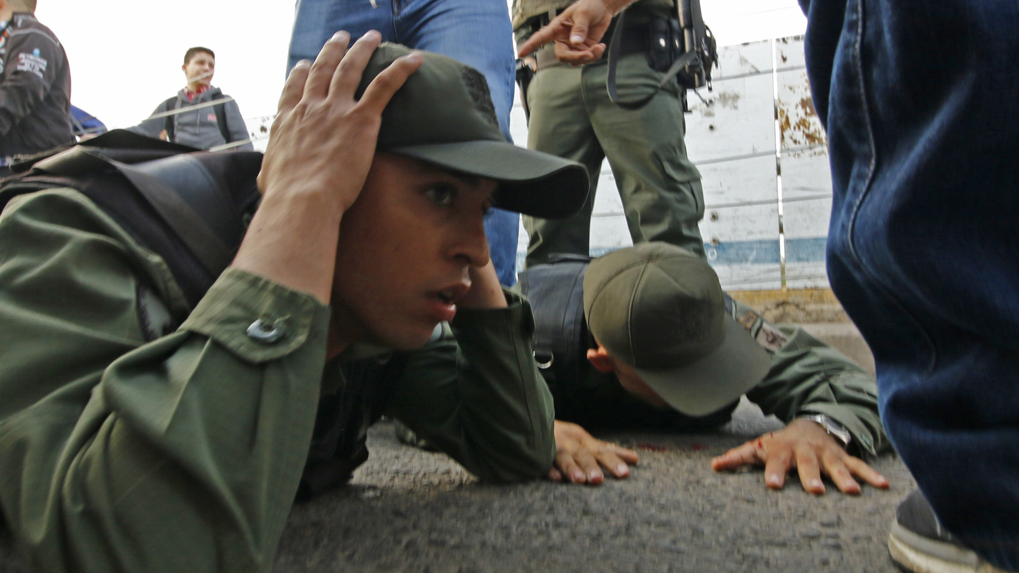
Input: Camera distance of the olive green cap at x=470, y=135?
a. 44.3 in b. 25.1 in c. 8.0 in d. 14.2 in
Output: a
